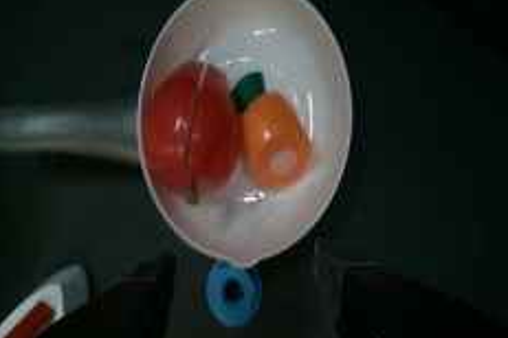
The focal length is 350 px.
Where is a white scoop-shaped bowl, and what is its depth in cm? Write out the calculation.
Position in the image: (240, 23)
Opposite edges: (142, 78), (345, 159)
Apparent span = sqrt((345 - 142)^2 + (159 - 78)^2) = 219 px
Actual span: about 10.9 cm
Depth = focal length * actual span / apparent span = 350 * 10.9 / 219 = 17.4 cm
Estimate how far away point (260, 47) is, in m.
0.19
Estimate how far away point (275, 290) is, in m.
0.20
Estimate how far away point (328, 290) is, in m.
0.13
